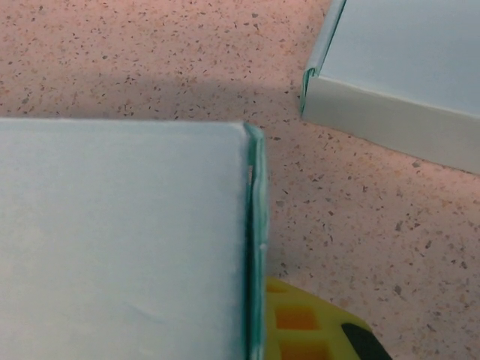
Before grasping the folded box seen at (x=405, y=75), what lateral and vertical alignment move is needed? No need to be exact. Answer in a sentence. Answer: The move is 73 millimeters right and 58 millimeters up.
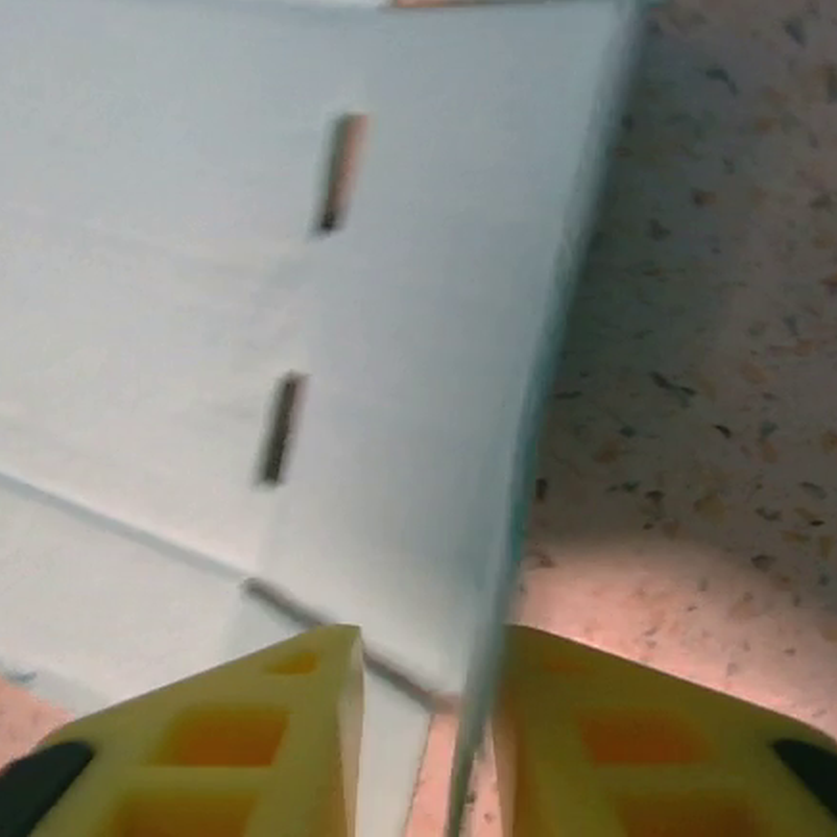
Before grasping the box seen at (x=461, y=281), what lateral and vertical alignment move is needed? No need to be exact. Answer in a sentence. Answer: The move is 6 millimeters right and 35 millimeters up.
